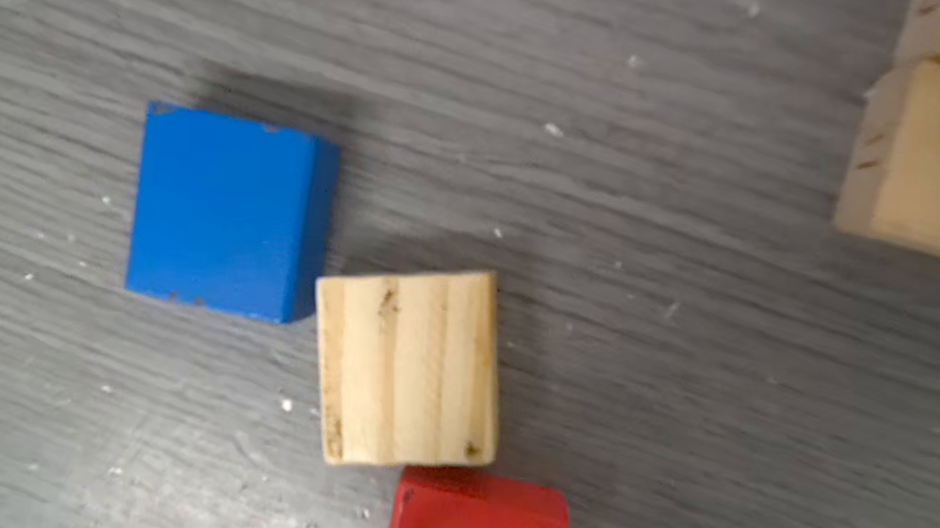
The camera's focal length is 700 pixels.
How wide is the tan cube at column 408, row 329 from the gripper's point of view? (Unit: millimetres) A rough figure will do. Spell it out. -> twenty-nine millimetres
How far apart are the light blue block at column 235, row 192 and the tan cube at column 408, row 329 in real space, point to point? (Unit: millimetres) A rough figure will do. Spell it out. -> thirty-four millimetres
